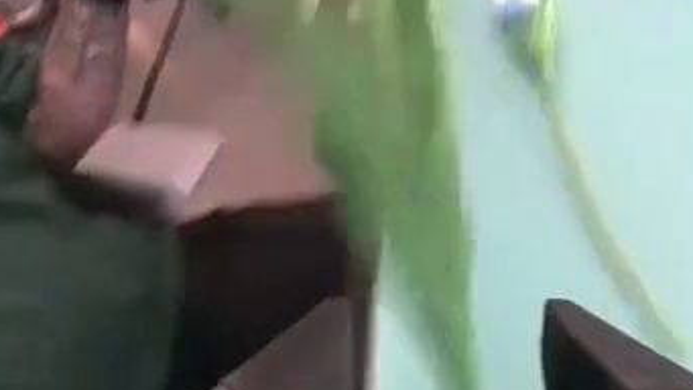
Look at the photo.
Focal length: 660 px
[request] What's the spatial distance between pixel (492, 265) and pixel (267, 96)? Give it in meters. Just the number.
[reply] 1.935
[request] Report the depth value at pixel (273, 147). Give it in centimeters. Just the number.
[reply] 205.1
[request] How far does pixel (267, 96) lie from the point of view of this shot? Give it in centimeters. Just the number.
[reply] 224.3
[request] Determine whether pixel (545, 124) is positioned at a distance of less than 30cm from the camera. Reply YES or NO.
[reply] NO.
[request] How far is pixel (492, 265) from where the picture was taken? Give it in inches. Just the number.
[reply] 14.7
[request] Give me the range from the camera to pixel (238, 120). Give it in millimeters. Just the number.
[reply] 2251
